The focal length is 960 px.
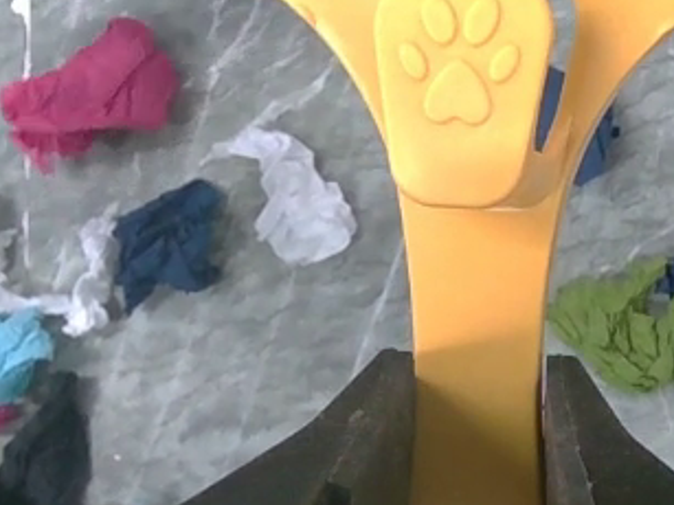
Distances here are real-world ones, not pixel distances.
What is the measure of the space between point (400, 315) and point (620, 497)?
311mm

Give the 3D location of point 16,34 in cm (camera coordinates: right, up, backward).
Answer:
(-14.5, 10.2, -47.6)

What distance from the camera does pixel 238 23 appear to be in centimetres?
44.1

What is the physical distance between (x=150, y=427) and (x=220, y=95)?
14.6 centimetres

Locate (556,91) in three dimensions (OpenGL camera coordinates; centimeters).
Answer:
(2.9, 2.1, -12.2)

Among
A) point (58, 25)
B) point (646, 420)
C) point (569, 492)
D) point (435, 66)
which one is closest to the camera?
point (569, 492)

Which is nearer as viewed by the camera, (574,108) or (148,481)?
(574,108)

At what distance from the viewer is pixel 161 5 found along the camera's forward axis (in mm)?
455

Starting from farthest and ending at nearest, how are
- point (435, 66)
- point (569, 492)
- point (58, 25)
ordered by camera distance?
point (58, 25) → point (435, 66) → point (569, 492)

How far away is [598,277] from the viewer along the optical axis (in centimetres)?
37.1

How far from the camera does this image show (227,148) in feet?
1.416

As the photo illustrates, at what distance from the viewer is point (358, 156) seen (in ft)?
1.355

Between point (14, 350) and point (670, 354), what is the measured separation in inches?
10.54

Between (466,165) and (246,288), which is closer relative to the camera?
(466,165)

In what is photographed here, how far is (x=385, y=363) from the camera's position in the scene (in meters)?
0.137

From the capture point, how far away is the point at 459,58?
109 millimetres

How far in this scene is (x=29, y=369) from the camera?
429 millimetres

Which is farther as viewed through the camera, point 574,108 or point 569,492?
point 574,108

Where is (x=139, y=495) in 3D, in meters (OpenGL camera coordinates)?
(-0.080, -0.101, -0.419)

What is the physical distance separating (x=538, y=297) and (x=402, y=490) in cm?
3.1

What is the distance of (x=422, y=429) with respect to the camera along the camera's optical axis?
0.130m

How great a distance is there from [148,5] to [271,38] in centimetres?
6.3

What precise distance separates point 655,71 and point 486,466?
0.292 metres
